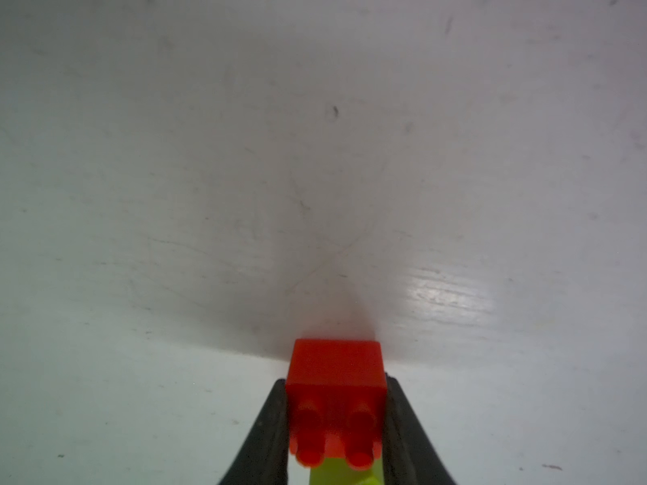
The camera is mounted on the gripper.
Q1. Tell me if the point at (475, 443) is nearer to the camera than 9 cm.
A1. no

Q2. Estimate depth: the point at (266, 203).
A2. 8.8 cm

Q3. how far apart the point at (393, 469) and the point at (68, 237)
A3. 12.5 cm

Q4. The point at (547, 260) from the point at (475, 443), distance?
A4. 8.6 cm

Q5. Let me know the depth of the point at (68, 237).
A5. 9.6 cm

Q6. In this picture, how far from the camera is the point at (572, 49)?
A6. 6.7 cm

